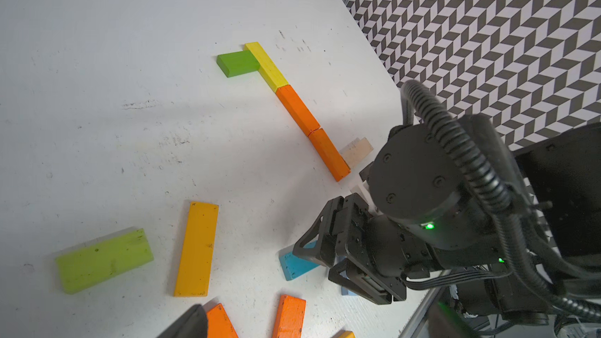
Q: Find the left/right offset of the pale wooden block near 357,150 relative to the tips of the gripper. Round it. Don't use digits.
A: Right by ten centimetres
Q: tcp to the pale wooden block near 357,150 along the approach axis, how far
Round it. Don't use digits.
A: Thirty-six centimetres
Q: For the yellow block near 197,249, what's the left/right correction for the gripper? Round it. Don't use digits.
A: Left by eleven centimetres
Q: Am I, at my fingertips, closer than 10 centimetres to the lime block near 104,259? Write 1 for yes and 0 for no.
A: 0
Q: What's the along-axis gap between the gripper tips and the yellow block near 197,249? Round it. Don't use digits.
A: Twelve centimetres
